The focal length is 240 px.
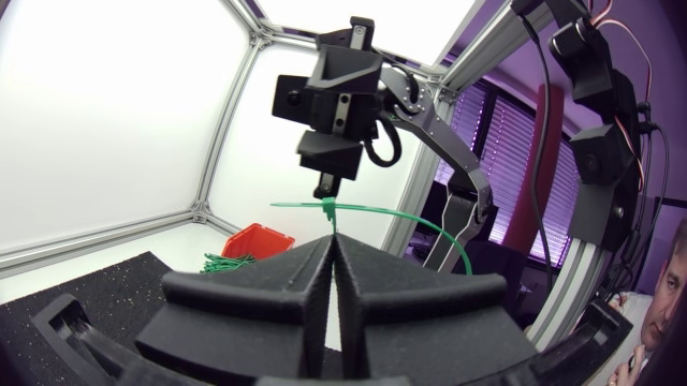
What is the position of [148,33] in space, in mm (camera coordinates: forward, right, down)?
(373, -433, -332)

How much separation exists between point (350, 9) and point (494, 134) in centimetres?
251.4

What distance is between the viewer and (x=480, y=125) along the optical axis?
2.269 m

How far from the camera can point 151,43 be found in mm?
398

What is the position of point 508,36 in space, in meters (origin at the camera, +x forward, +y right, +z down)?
(0.342, 0.357, -0.283)

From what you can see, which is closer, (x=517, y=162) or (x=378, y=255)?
(x=378, y=255)

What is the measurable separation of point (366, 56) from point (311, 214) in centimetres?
70.9

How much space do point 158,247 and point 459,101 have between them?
2.800 m

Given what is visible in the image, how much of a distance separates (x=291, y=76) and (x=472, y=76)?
23.45 inches

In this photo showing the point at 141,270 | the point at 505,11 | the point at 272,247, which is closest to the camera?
the point at 505,11

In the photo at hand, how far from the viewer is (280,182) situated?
837mm

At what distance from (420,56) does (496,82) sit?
6.797 ft

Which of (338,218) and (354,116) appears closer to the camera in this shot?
(354,116)

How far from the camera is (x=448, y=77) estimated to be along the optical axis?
0.645m

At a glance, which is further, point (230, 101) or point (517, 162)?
point (517, 162)

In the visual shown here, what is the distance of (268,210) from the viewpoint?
33.27 inches

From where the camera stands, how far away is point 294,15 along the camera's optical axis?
64.9 cm

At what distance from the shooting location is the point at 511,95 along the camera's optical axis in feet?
7.172

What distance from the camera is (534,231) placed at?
1.619 meters

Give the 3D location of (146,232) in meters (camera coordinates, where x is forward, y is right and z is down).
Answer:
(0.554, -0.556, 0.170)

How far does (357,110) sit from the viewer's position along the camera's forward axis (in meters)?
0.203

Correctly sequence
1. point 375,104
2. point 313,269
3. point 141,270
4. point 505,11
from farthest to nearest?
point 141,270 → point 505,11 → point 375,104 → point 313,269

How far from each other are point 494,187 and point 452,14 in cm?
251.5
